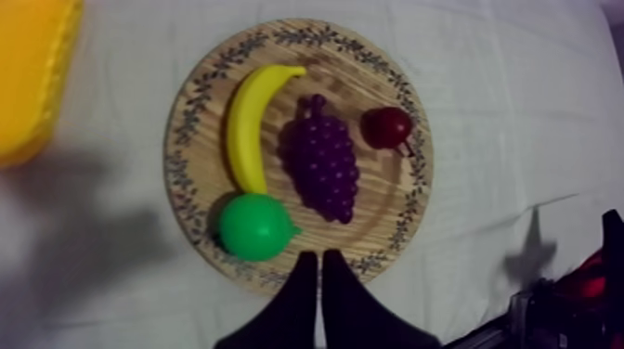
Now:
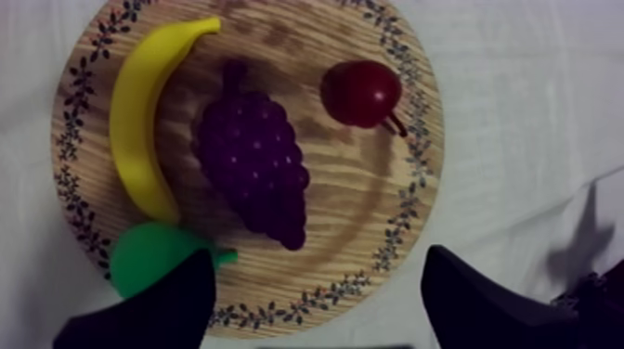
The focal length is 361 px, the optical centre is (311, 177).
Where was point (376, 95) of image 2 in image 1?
[399, 127]
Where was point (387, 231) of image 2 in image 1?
[398, 222]
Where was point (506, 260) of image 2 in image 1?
[474, 257]
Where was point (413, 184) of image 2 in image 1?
[414, 190]
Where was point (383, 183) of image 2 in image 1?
[395, 188]
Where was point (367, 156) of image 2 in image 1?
[386, 170]
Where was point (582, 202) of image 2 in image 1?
[528, 221]
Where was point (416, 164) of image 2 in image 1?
[416, 177]
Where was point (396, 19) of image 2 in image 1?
[407, 83]
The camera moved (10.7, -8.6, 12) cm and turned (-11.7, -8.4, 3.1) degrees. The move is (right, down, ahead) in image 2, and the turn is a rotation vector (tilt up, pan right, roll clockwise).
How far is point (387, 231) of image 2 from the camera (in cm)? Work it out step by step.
Same point in image 1: (398, 222)
Lens distortion: small
Corrected for the turn = (398, 222) rotated by (11.7, 8.4, -3.1) degrees = (457, 142)
Parallax in y = 142 − 231 = -89 px
Pixels from centre = 142 − 177 = -35 px
Depth = (focal length × move down − pixels from centre × move ahead) / parallax = (361 × (-8.6) − (-35) × 12) / (-89) = (-3104.6 − (-420)) / (-89) = -2684.6 / (-89) = 30.2 cm
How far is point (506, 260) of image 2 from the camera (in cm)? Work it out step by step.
Same point in image 1: (474, 257)
Lens distortion: too large to triangulate
Depth ≈ 35.2 cm
